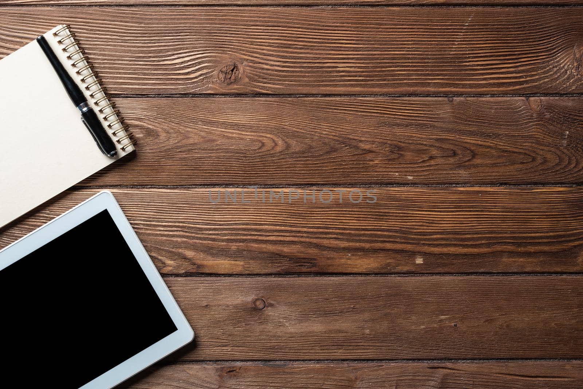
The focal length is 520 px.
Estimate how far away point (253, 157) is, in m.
0.540
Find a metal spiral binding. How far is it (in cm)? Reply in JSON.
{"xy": [93, 86], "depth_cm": 52.9}
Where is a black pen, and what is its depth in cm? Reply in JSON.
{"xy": [80, 102], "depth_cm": 52.1}
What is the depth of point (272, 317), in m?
0.539
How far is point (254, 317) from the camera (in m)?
0.539
